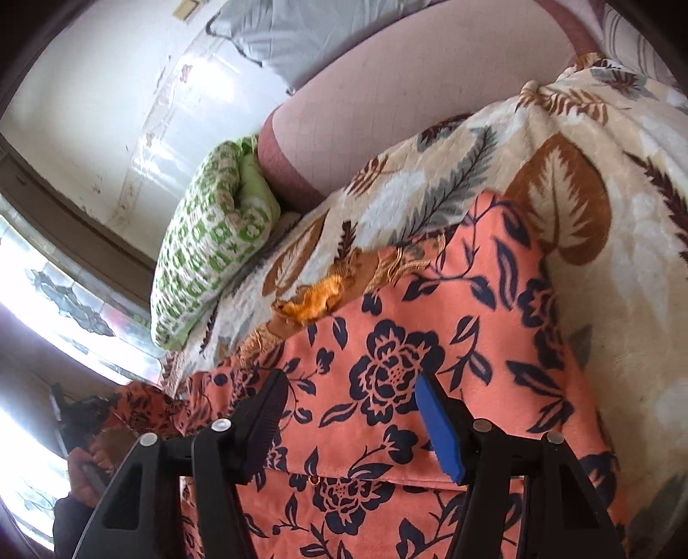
[INFO] more remote of point (352, 511) and point (345, 151): point (345, 151)
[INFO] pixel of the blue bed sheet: not in frame
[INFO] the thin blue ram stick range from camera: thin blue ram stick not found
[INFO] green-and-white patterned pillow pixel: (207, 257)
